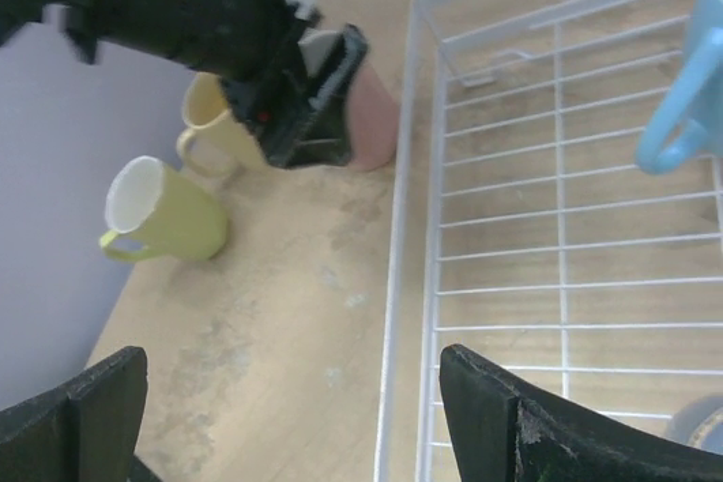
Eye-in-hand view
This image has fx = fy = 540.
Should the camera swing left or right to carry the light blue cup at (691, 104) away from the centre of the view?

left

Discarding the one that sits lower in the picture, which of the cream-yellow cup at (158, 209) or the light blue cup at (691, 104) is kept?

the light blue cup

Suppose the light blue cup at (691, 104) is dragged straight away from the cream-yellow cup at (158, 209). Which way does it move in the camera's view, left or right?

right

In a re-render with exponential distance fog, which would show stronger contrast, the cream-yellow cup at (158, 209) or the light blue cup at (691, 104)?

the light blue cup

